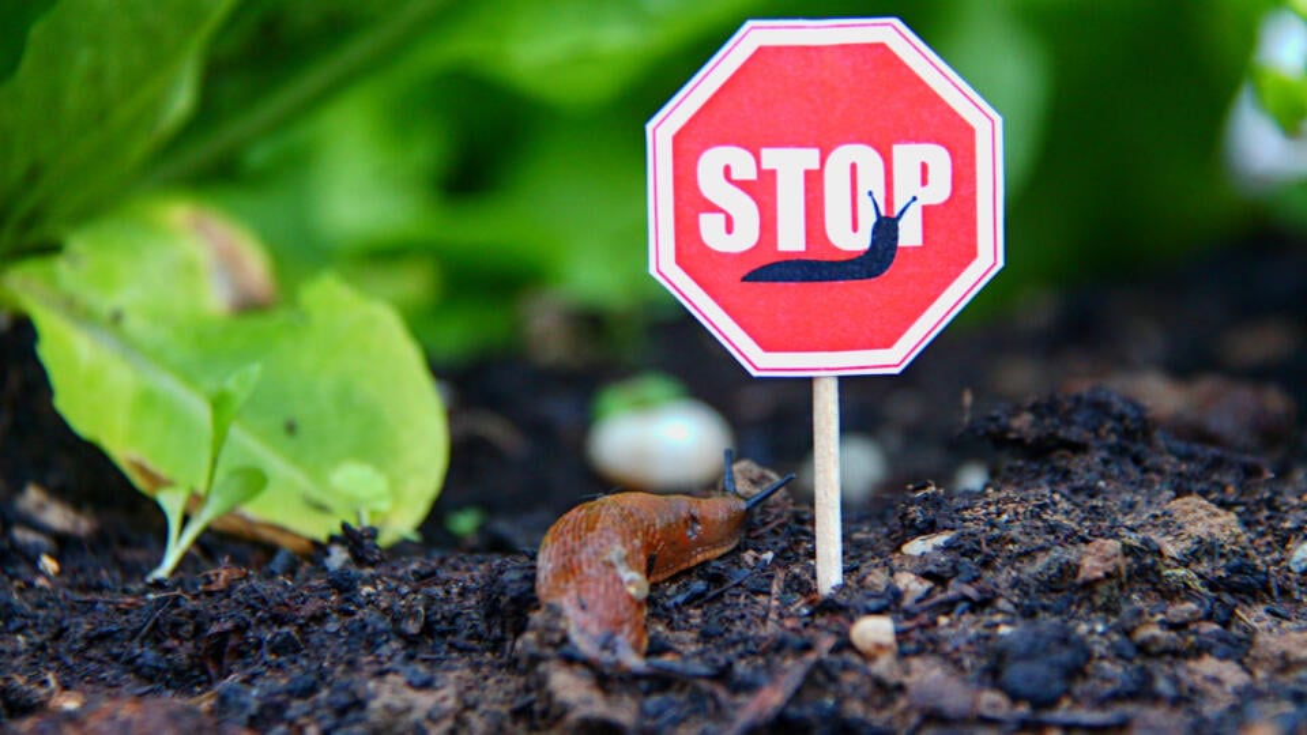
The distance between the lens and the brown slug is 19.5 cm.
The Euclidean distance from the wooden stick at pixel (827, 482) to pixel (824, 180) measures 3.1 cm.
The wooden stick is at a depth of 19.9 cm.
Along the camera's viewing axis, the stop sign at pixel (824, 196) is 19.8 cm out.
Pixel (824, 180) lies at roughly 19.8 cm from the camera.
